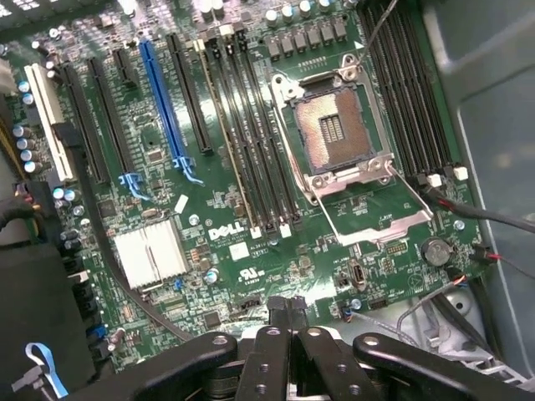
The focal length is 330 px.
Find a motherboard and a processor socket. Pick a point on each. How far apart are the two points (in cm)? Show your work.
Motherboard: at (261, 152), depth ≈ 24.8 cm
Processor socket: at (335, 137), depth ≈ 25.0 cm
Difference across the image ≈ 5.8 cm
Depth difference = 25.0 - 24.8 = 0.2 cm
Total distance = √(difference across the image² + depth difference²) = √(5.8² + 0.2²) = 5.8 cm
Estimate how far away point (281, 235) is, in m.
0.238
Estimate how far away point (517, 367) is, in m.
0.264
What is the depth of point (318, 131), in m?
0.249
